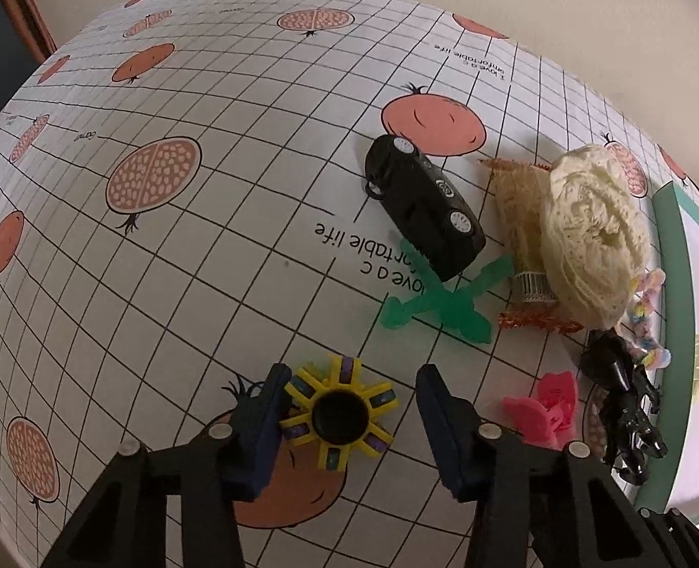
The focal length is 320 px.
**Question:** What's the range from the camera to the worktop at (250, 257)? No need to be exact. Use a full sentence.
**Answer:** The image puts the worktop at (250, 257) at a depth of 15 centimeters.

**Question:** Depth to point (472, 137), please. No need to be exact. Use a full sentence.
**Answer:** Measured from the camera, point (472, 137) is 18 centimeters away.

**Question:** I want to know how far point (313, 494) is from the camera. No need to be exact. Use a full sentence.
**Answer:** Point (313, 494) is at a depth of 11 centimeters.

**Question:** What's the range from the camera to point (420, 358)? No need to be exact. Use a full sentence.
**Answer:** The distance from the camera to point (420, 358) is 14 centimeters.

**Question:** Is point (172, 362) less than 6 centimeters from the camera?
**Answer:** no

